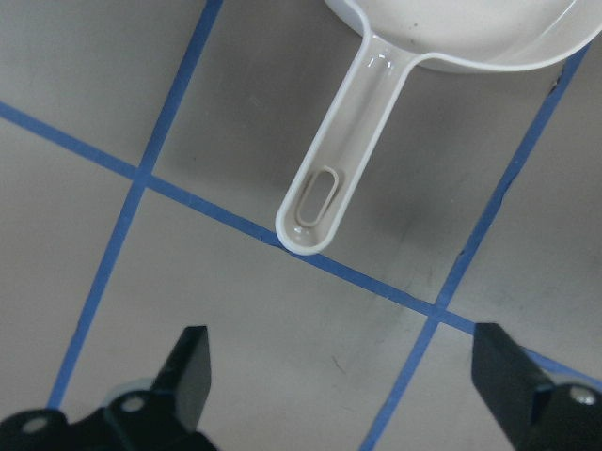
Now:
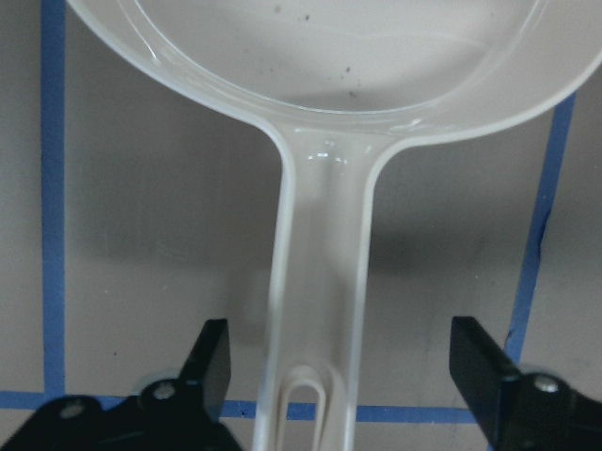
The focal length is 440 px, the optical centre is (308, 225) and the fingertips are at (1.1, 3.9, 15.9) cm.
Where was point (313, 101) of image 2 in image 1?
[386, 36]
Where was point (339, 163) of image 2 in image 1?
[388, 67]
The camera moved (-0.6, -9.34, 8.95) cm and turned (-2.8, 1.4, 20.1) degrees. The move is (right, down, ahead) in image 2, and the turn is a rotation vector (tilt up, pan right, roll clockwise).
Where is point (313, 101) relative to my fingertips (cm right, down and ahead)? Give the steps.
Same point in image 1: (386, 36)
Lens distortion: small
Without the rotation = (386, 36) rotated by (2.8, -1.4, -20.1) degrees = (302, -3)
Shift in y = -3 - 101 = -104 px
Pixels from centre = -3 - 225 = -228 px
Depth = (focal length * move down - pixels from centre * move ahead) / shift = (440 * (-9.34) - (-228) * 8.95) / (-104) = (-4109.6 - (-2040.6)) / (-104) = -2069 / (-104) = 19.9 cm
Right of the camera = (x - centre x) * depth / focal length = (313 - 308) * 19.9 / 440 = 0.2 cm
Down from the camera = (y - centre y) * depth / focal length = (101 - 225) * 19.9 / 440 = -5.6 cm
From the fingertips = (right, down, depth) - fingertips = (0.2, -5.6, 19.9) - (1.1, 3.9, 15.9) = (-0.9, -9.5, 4.0) cm
Between the fingers? no
